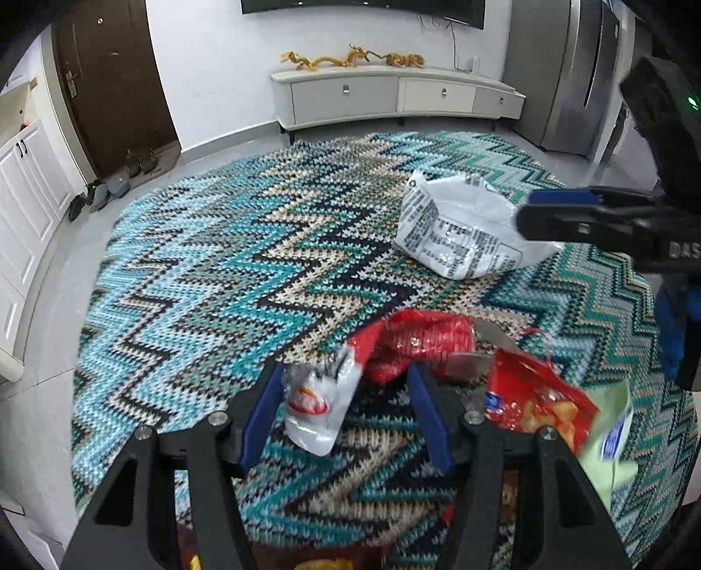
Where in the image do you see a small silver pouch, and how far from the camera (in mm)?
(318, 406), 113 mm

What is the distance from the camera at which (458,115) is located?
1.380m

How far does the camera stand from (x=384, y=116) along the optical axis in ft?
4.188

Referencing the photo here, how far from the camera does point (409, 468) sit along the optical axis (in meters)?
0.113

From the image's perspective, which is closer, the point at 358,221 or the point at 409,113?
the point at 358,221

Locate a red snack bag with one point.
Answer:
(539, 404)

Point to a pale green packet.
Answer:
(614, 434)

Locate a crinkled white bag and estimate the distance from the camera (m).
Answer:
(460, 233), 0.166 m

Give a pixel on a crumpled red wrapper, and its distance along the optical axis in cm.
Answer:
(416, 347), 12.6 cm

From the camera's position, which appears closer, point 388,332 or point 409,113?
point 388,332

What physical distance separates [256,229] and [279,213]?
2.6cm

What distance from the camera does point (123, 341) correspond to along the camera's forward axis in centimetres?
15.2

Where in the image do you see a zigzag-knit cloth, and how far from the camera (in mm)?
(228, 272), 187 mm

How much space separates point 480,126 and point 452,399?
2.221m

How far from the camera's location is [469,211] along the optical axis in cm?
16.1

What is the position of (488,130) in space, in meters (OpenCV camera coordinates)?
(1.079, -1.263, 1.543)

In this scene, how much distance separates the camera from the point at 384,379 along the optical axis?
0.417 feet

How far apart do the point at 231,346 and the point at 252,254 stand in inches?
3.07

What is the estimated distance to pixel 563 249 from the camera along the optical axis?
19.6 centimetres

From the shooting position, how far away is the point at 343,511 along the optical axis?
10.1 centimetres

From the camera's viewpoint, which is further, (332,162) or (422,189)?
(332,162)

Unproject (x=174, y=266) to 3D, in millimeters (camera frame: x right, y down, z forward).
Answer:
(-145, -25, 192)

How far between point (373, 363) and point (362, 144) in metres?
0.274
